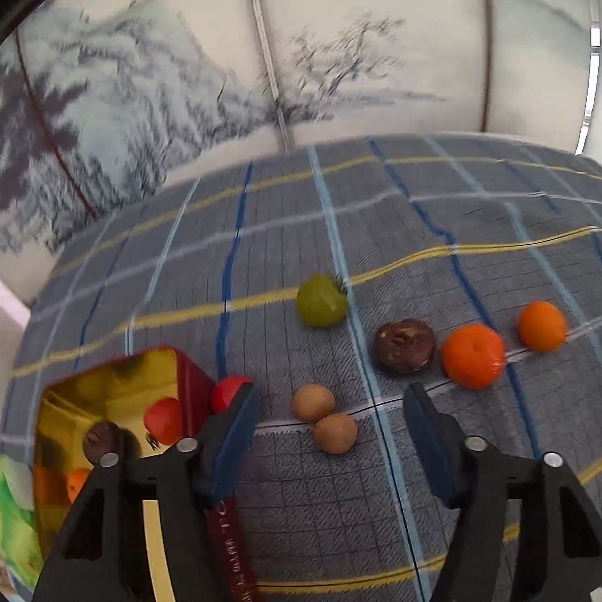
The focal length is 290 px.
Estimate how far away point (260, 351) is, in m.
0.206
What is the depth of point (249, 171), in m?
0.408
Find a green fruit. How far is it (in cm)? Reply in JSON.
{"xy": [321, 301], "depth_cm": 19.4}
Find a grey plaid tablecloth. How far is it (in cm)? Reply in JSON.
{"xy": [427, 260], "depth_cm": 23.4}
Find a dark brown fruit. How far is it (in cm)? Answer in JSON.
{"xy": [103, 438], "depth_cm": 14.7}
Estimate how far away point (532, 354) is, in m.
0.175
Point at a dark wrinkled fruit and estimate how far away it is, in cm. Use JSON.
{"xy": [404, 345], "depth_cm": 17.2}
